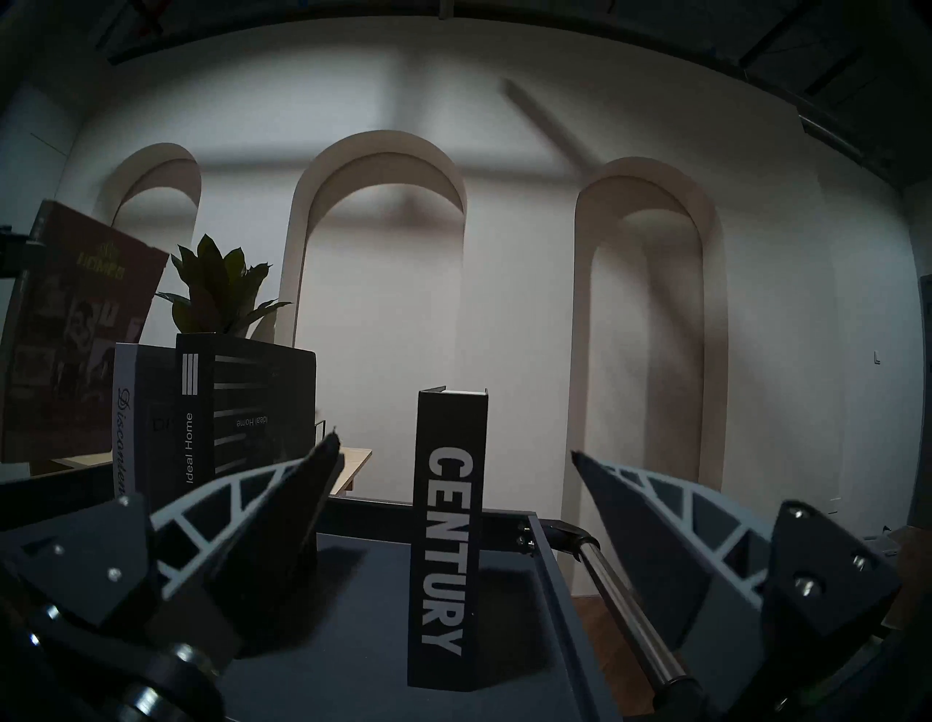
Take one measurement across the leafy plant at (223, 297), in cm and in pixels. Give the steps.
Actual size ≈ 36.1 cm
Endpoints: (196, 254), (246, 332)
Size in pixels = √((246 - 196)² + (332 - 254)²) = 93 px
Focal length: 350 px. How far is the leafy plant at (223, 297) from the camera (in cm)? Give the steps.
Depth = focal length × actual size / size in pixels = 350 × 36.1 / 93 = 135.9 cm
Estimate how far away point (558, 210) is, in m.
1.566
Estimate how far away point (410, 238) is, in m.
1.726
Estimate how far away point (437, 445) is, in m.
0.230
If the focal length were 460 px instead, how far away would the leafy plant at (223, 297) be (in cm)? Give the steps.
Depth = focal length × actual size / size in pixels = 460 × 36.1 / 93 = 178.6 cm
